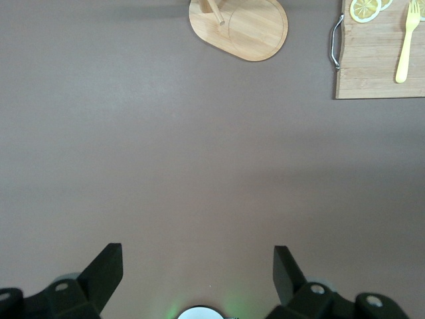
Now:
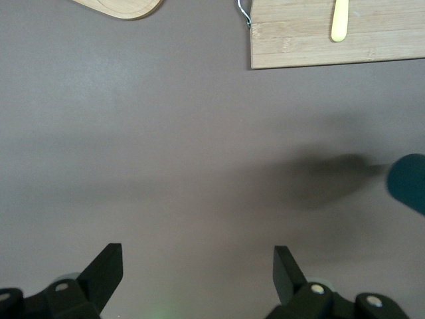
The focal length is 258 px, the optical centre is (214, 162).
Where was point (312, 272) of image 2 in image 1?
[368, 253]
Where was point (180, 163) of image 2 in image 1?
[276, 164]
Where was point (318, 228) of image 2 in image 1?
[374, 218]
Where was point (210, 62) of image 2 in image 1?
[306, 92]
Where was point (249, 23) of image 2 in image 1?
[338, 68]
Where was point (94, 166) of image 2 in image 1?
[212, 163]
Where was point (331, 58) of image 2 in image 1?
[393, 93]
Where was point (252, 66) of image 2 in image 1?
[337, 97]
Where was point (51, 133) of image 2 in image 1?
[184, 137]
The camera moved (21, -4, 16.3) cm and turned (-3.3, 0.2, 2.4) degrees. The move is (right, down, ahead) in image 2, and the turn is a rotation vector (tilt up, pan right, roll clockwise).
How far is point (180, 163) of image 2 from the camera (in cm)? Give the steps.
Same point in image 1: (276, 164)
Lens distortion: small
With the camera's turn undone = (276, 164) rotated by (3.3, -0.2, -2.4) degrees = (275, 147)
Shift in x = 275 - 180 = 95 px
Pixels from centre = 275 - 214 = 61 px
Depth = (focal length * move right - pixels from centre * move ahead) / shift = (258 * 21 - 61 * 16.3) / 95 = (5418 - 994.3) / 95 = 4423.7 / 95 = 46.6 cm
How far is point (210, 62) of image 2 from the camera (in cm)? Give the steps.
Same point in image 1: (306, 92)
Lens distortion: small
With the camera's turn undone = (306, 92) rotated by (3.3, -0.2, -2.4) degrees = (303, 72)
Shift in x = 303 - 210 = 93 px
Pixels from centre = 303 - 214 = 89 px
Depth = (focal length * move right - pixels from centre * move ahead) / shift = (258 * 21 - 89 * 16.3) / 93 = (5418 - 1450.7) / 93 = 3967.3 / 93 = 42.7 cm
